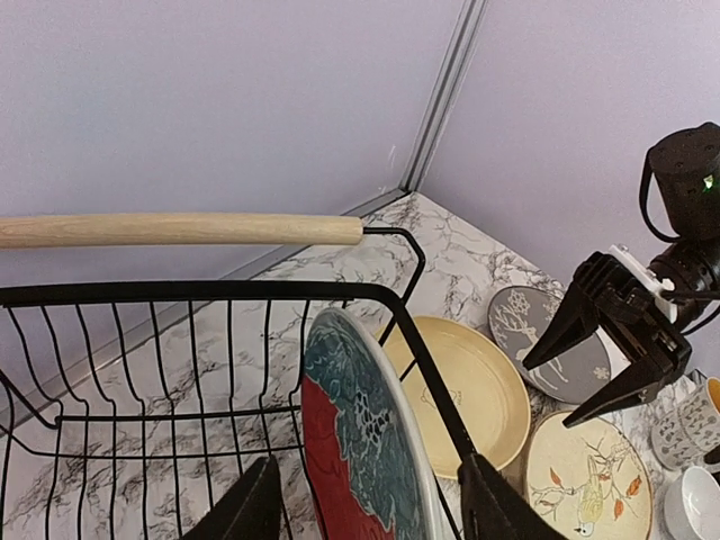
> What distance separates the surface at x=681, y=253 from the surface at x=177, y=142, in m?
about 0.425 m
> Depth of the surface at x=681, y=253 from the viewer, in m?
about 0.216 m
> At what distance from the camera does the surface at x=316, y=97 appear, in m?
about 0.416 m
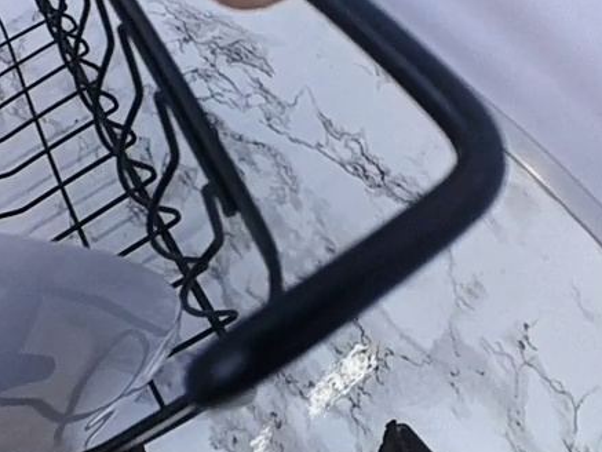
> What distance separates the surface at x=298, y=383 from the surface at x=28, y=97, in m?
about 0.251 m
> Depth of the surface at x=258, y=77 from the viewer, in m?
about 0.280 m
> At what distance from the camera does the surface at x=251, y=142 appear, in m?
about 0.262 m
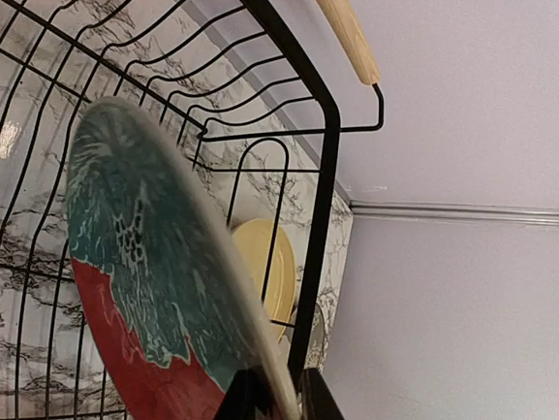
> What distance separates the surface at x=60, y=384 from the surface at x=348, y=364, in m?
about 0.656 m
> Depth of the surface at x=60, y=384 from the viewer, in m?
about 0.204 m
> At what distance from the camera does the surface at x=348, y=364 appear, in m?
about 0.714 m
